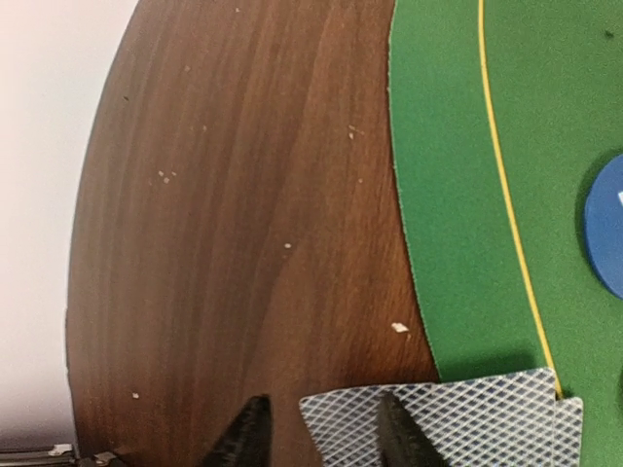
camera depth of the spot at pixel (420, 32): 107 mm.
farther from viewpoint the spot at pixel (518, 276) vs the spot at pixel (296, 22): The spot at pixel (296, 22).
the spot at pixel (113, 257) z distance from camera: 195 mm.
farther item, the spot at pixel (297, 80) vs the spot at pixel (386, 439): The spot at pixel (297, 80).
